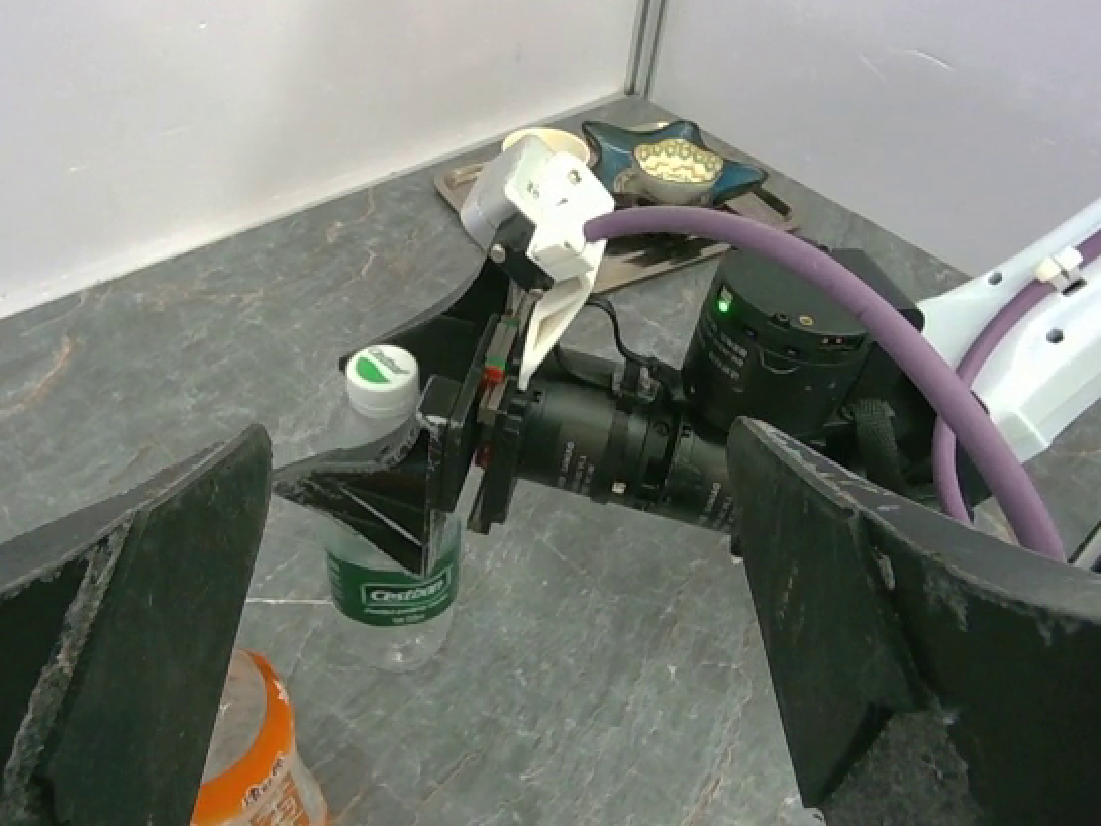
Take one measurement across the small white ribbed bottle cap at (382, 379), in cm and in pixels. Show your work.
True size ~ 3.2 cm
Endpoints: (382, 346), (382, 417)
Size in pixels = 417 - 346 = 71 px
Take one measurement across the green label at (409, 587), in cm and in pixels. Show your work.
True size ~ 6.4 cm
Endpoints: (333, 591), (458, 585)
Size in pixels = sqrt((458 - 333)**2 + (591 - 585)**2) = 125 px
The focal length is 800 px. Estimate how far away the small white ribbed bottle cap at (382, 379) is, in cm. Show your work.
Depth = focal length * true size / size in pixels = 800 * 3.2 / 71 = 36.1 cm
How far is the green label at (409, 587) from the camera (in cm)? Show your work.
Depth = focal length * true size / size in pixels = 800 * 6.4 / 125 = 41.0 cm
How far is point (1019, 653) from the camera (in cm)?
6.8
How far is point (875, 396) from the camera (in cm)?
28.9
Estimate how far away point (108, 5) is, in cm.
63.7
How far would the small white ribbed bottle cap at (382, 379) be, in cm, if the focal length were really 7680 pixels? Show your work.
Depth = focal length * true size / size in pixels = 7680 * 3.2 / 71 = 346.1 cm
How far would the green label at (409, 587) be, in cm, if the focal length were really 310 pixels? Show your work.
Depth = focal length * true size / size in pixels = 310 * 6.4 / 125 = 15.9 cm
